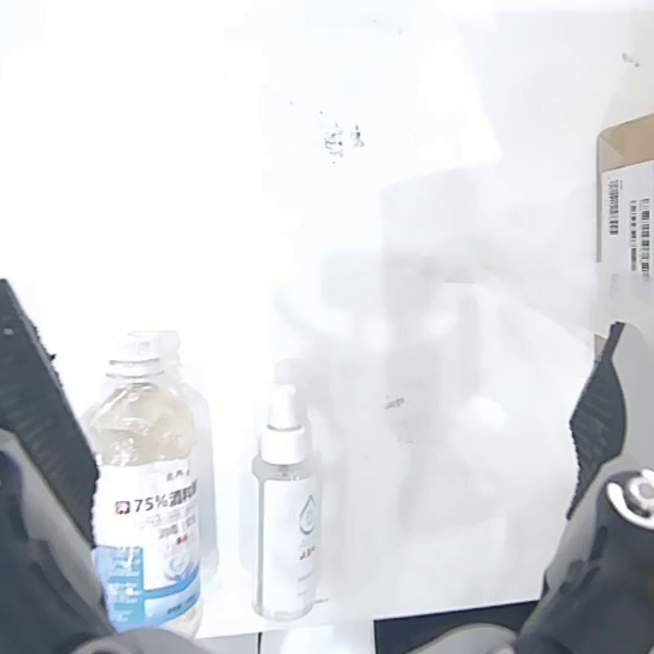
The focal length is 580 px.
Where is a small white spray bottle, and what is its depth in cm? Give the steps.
Position in the image: (286, 504)
Opposite edges: (283, 364), (290, 622)
Size in pixels = sqrt((290 - 283)^2 + (622 - 364)^2) = 258 px
Physical size: about 15.3 cm
Distance from the camera = focal length * physical size / size in pixels = 580 * 15.3 / 258 = 34.4 cm
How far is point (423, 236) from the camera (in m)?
0.357
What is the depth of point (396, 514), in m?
0.376
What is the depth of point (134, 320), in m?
0.349
